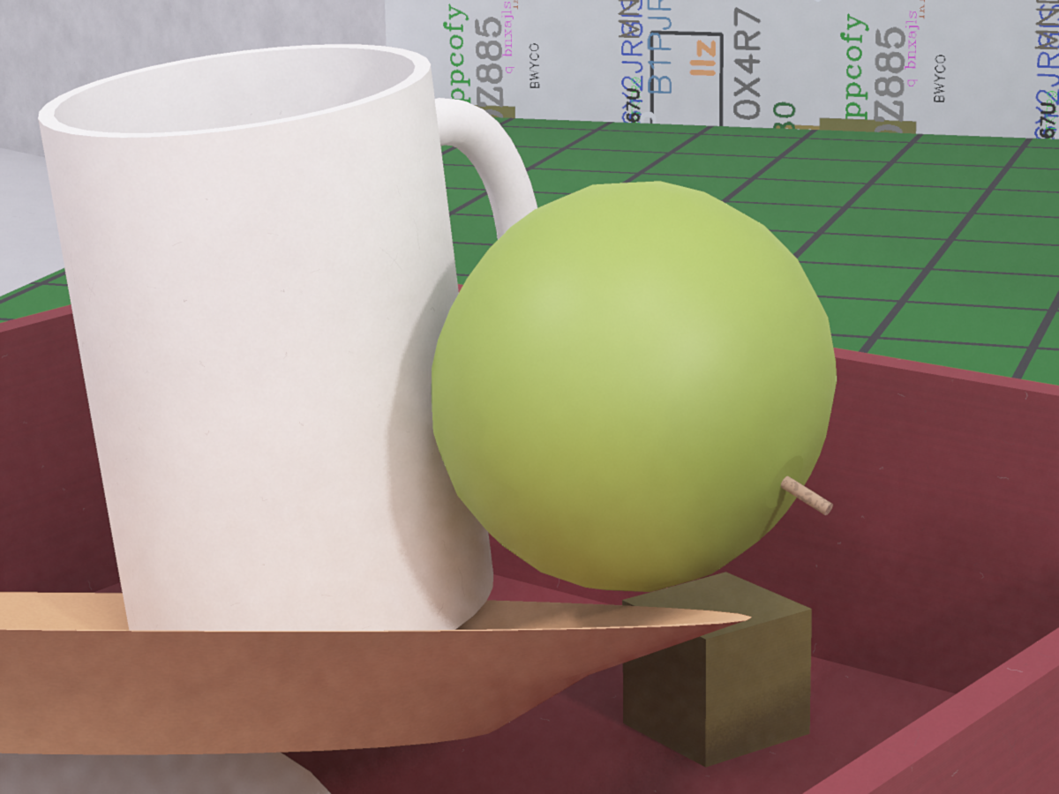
Of the pair pixel (793, 244) and the mug at pixel (274, 333), the one farther out is pixel (793, 244).
Of the pair the block at pixel (724, 674) and pixel (33, 538), the one farther out is pixel (33, 538).
Of the pair pixel (25, 621) and pixel (629, 18), the one farther out is pixel (629, 18).
Measured in 3D, the distance from pixel (33, 538) to the mug at pixel (274, 333) is 160 millimetres.
The depth at pixel (876, 417) is 540 millimetres.
The depth at pixel (482, 753) is 517 millimetres.
Seen from the camera, pixel (440, 300) lies at a depth of 485 millimetres.
